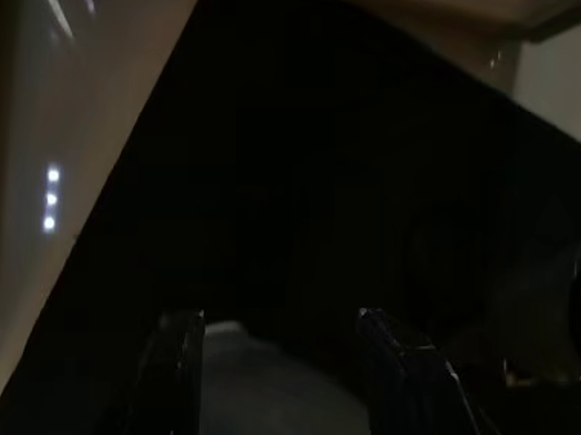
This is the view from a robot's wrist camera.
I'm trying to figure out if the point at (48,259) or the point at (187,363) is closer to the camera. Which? The point at (187,363)
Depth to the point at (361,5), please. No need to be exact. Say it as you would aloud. Sixty-seven centimetres
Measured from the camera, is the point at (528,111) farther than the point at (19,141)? Yes
